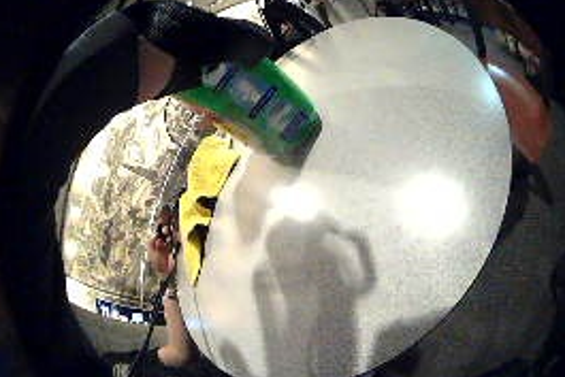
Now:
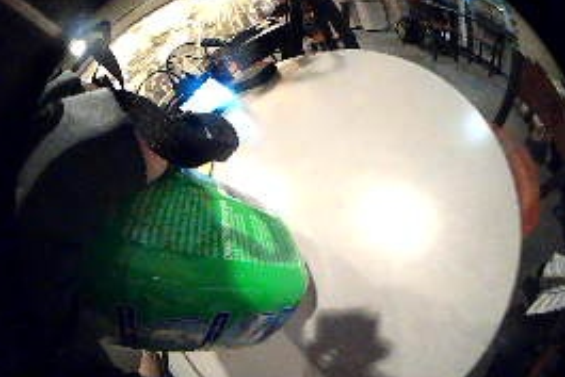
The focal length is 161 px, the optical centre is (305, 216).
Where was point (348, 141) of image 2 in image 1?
[315, 70]
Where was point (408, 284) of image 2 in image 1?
[364, 95]
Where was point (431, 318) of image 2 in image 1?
[398, 101]
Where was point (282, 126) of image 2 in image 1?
hidden
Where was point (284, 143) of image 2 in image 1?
hidden
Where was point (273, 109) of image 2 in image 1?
hidden
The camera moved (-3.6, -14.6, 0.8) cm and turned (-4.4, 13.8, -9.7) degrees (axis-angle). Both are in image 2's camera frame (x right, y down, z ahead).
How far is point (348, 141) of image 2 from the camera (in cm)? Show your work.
Same point in image 1: (315, 70)
Lens distortion: too large to triangulate
Estimated depth ≈ 15.9 cm
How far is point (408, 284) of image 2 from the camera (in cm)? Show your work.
Same point in image 1: (364, 95)
Lens distortion: too large to triangulate
Estimated depth ≈ 9.8 cm
